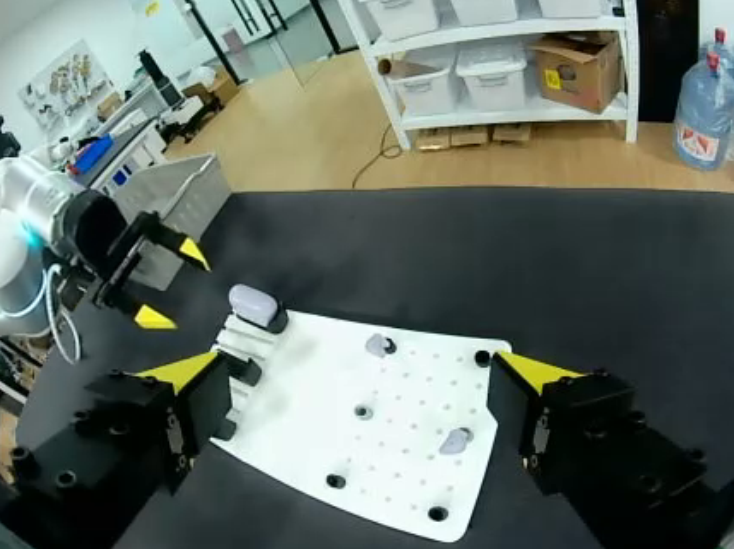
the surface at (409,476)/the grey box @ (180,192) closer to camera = the surface at (409,476)
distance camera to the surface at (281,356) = 34 centimetres
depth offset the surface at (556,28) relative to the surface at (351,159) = -90 centimetres
